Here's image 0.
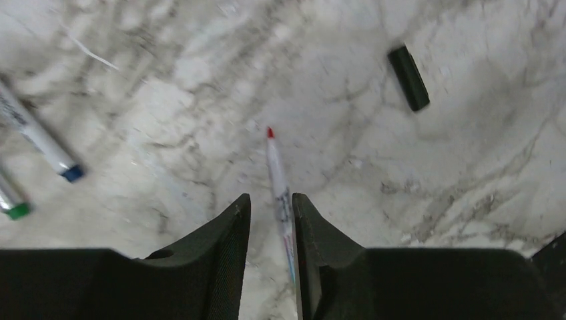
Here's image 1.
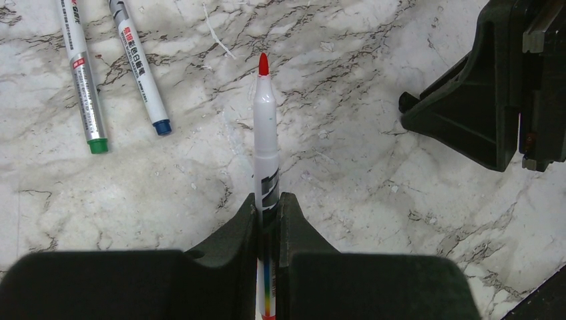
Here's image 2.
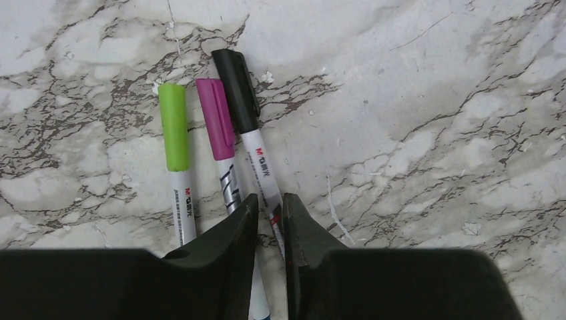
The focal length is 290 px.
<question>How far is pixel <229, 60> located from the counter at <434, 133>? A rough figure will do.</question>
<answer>About 116 mm</answer>
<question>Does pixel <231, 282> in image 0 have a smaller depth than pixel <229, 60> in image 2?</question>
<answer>Yep</answer>
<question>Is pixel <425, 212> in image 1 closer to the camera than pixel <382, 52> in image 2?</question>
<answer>Nope</answer>
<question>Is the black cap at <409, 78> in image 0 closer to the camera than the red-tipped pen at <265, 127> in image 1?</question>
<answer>Nope</answer>
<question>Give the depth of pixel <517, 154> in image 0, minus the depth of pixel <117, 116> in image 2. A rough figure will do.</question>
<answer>57 mm</answer>
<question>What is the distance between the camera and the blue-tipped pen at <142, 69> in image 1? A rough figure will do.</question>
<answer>About 174 mm</answer>
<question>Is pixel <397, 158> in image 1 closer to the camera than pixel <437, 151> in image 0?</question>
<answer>Nope</answer>
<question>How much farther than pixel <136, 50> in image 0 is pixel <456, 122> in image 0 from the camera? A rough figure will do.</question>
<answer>About 31 mm</answer>
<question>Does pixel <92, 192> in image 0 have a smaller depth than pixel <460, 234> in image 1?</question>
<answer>Yep</answer>
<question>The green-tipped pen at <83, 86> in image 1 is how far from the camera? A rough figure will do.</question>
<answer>About 166 mm</answer>
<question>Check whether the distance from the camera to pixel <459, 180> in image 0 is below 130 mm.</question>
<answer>Nope</answer>
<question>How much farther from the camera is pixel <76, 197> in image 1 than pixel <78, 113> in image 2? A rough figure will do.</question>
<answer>22 mm</answer>
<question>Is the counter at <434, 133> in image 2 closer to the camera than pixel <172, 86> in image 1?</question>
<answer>Yep</answer>
